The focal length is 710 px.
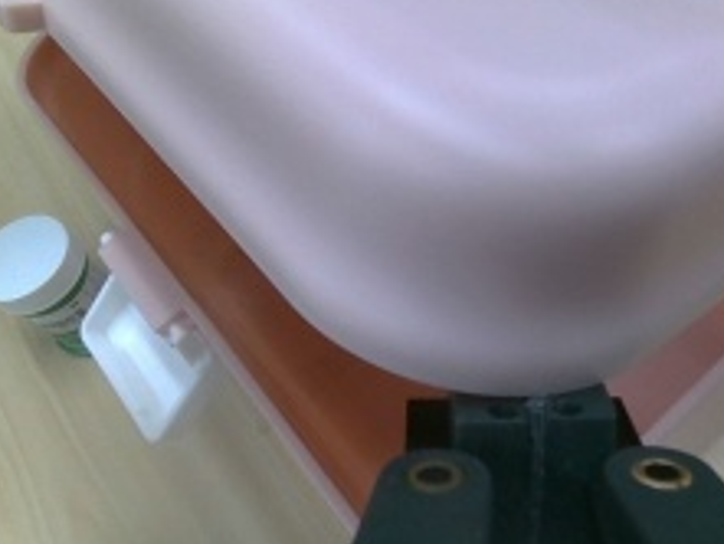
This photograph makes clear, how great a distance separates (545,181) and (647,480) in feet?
0.10

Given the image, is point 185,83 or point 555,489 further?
point 185,83

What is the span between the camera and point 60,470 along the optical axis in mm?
305

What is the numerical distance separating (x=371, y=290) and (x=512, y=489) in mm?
28

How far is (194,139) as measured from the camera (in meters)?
0.10

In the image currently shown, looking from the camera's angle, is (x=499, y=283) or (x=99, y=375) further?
(x=99, y=375)

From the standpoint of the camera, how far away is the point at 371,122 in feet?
0.24

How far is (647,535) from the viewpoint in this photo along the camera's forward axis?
5.9 centimetres

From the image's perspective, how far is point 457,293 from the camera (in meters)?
0.08

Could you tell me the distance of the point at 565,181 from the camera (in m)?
0.07

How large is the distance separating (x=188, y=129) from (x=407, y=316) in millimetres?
47

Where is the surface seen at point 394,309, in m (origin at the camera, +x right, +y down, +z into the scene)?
(0.004, 0.004, 0.081)

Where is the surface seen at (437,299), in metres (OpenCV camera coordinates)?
(0.008, 0.003, 0.077)

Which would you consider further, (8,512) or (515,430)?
(8,512)

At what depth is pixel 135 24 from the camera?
0.389 ft

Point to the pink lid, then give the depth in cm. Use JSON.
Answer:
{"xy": [470, 122], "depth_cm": 7.0}

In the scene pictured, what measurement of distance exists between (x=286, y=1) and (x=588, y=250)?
4.7cm

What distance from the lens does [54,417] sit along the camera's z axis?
0.32 m
